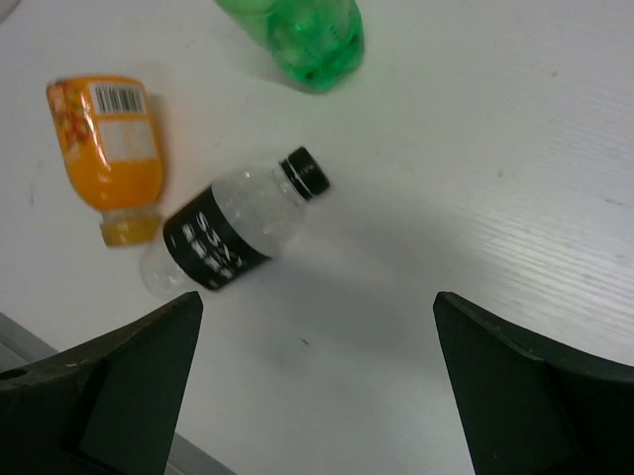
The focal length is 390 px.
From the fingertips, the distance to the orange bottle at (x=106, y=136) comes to twenty centimetres.
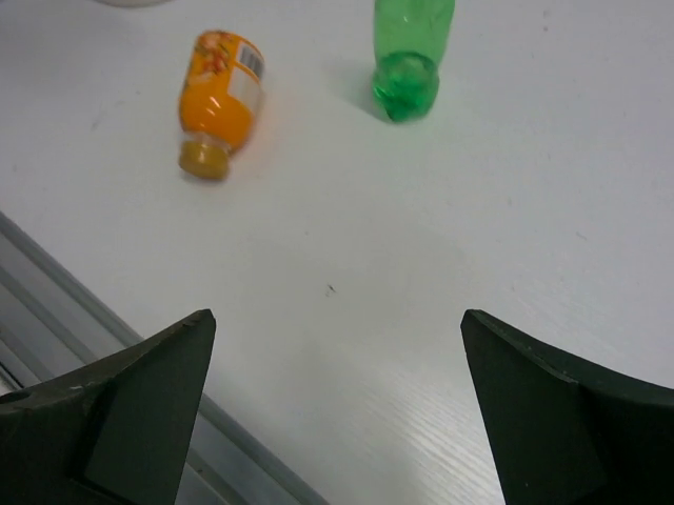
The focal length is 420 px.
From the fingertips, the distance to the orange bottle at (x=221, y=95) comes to twenty-six centimetres.
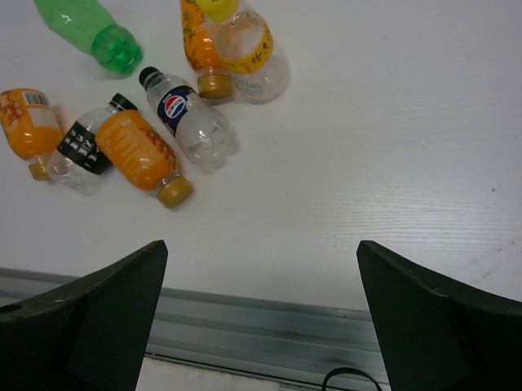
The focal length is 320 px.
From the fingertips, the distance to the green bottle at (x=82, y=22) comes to thirty-eight centimetres.
